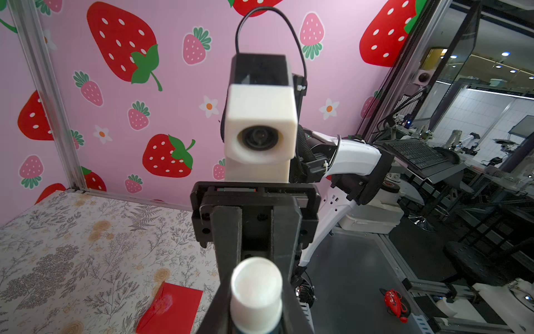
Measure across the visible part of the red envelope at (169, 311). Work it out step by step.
Physical size ~ 10.8 cm
Opposite edges: (150, 306), (194, 319)
Apparent size = sqrt((194 - 150)**2 + (319 - 306)**2) = 46 px
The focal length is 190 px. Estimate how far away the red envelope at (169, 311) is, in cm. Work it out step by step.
Distance = focal length * physical size / apparent size = 190 * 10.8 / 46 = 44.6 cm
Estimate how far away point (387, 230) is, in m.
0.81
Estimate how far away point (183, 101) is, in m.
0.57
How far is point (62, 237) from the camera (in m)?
0.52
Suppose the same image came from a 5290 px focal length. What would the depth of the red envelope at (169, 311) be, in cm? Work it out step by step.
Distance = focal length * physical size / apparent size = 5290 * 10.8 / 46 = 1242.0 cm
